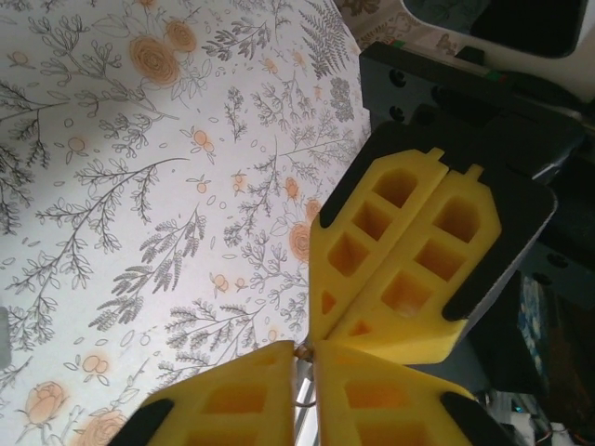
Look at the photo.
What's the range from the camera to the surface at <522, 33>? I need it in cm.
7.6 centimeters
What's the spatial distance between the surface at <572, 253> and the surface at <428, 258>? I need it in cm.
5.8 centimeters
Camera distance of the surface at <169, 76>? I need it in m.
0.283 meters
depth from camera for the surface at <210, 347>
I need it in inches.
10.3 inches
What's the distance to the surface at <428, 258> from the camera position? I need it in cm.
9.7 centimeters
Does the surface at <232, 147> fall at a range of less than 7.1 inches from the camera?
no
